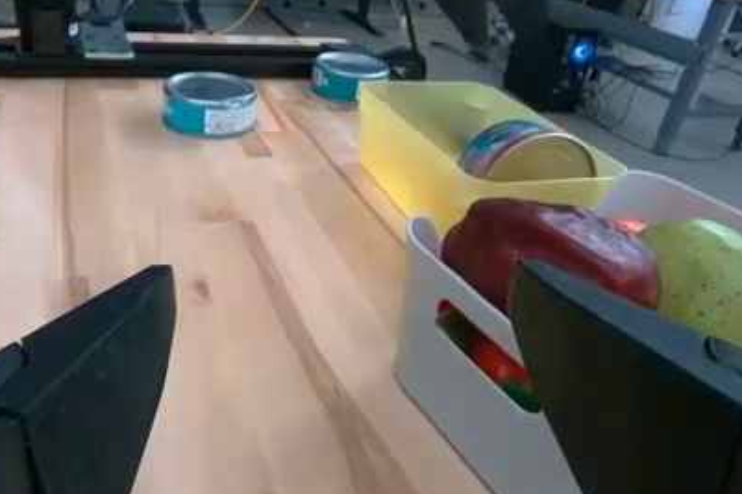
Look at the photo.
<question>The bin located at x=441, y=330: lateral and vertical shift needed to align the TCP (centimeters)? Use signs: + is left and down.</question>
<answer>-5.0, +8.9</answer>
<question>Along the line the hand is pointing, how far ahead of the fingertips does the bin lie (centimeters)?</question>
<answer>12.4</answer>
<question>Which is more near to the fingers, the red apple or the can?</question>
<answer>red apple</answer>
